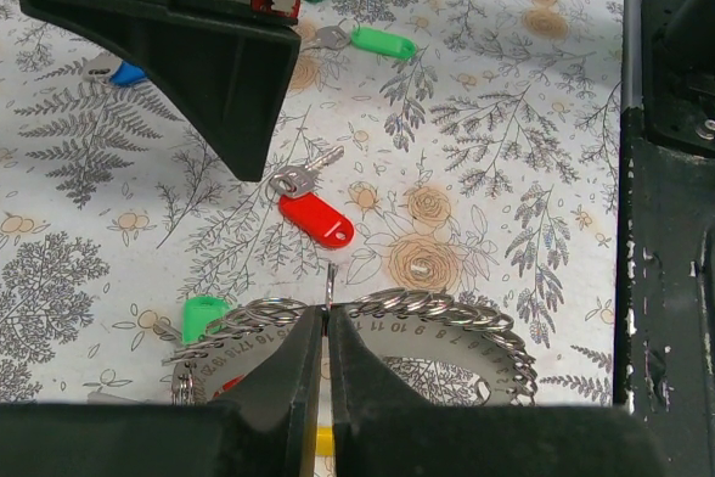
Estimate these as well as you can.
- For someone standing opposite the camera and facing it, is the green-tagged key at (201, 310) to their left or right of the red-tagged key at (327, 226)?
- Right.
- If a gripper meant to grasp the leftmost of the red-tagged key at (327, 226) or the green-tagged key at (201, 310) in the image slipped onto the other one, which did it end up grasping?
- The red-tagged key.
